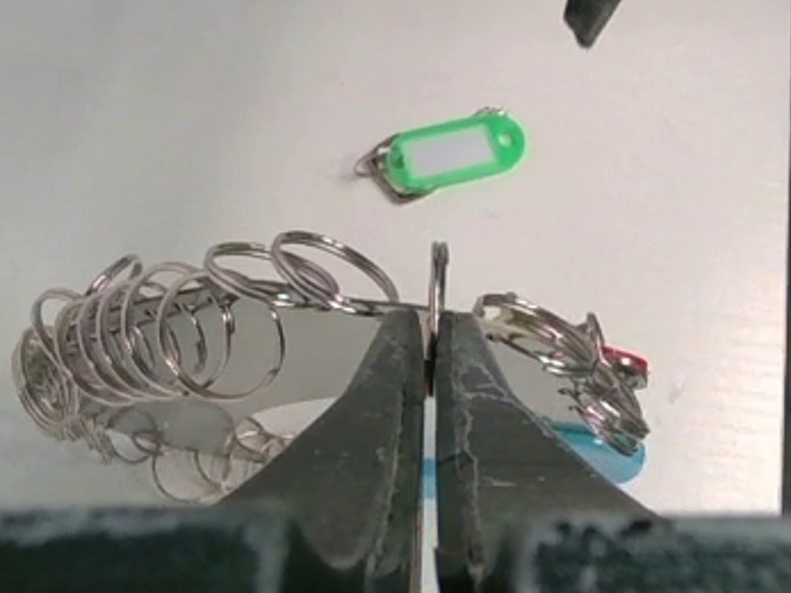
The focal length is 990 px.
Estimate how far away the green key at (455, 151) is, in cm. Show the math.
Actual span ≈ 5.5 cm
Edges: (370, 177), (522, 131)
Span in the image = √((522 - 370)² + (177 - 131)²) = 159 px
Depth = focal length · actual span / span in the image = 990 · 5.5 / 159 = 34.2 cm
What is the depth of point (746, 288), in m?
0.323
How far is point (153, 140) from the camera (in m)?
0.335
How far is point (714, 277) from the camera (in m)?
0.324
